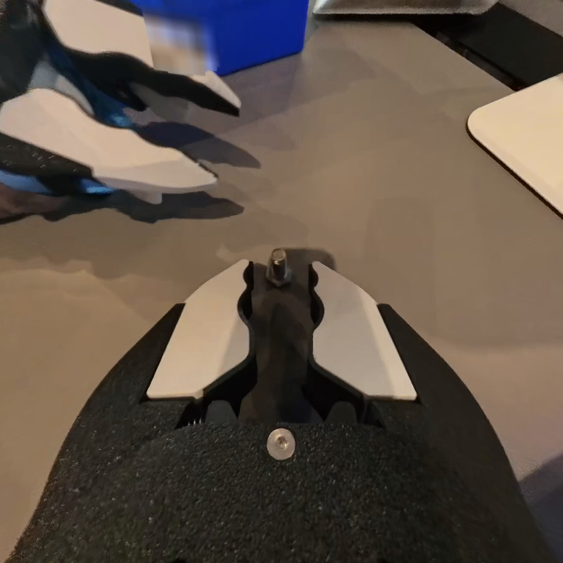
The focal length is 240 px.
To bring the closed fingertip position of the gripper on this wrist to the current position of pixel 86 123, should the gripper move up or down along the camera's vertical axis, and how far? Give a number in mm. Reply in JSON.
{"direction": "up", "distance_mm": 62}

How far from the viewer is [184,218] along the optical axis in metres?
0.20

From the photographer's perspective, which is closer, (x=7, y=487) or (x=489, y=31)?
(x=7, y=487)

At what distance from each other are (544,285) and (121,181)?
27.1cm

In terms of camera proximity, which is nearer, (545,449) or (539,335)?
(545,449)

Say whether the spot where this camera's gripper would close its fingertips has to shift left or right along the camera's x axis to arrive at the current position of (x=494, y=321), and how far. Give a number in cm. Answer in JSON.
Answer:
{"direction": "right", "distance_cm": 14.2}

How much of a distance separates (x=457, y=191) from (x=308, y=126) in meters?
0.15

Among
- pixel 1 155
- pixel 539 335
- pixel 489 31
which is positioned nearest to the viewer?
pixel 1 155

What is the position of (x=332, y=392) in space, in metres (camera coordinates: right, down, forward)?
(0.015, 0.032, 0.069)

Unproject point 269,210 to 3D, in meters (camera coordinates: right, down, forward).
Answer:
(-0.010, -0.058, 0.196)

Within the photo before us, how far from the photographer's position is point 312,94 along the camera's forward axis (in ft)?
0.81

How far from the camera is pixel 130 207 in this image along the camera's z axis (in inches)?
7.94

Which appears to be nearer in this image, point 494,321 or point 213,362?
point 213,362

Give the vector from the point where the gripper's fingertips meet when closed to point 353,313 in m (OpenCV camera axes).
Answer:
(0.028, 0.022, -0.055)

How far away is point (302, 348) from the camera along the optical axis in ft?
0.51

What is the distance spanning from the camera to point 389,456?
0.153 feet

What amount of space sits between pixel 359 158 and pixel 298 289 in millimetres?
137

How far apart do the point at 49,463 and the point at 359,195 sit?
10.82 inches

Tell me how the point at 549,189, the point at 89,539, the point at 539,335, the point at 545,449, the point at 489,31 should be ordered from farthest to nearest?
1. the point at 489,31
2. the point at 549,189
3. the point at 539,335
4. the point at 545,449
5. the point at 89,539

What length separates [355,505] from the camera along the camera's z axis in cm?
4.1

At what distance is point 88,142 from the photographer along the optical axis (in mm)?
108

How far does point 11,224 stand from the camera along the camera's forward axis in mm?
199

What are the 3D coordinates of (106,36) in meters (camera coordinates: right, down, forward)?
(-0.083, -0.116, 0.112)

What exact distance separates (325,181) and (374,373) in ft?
0.59

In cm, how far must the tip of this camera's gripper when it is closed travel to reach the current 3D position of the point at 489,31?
39.0

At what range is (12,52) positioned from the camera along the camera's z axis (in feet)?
0.35

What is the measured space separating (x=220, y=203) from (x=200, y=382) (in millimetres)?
168
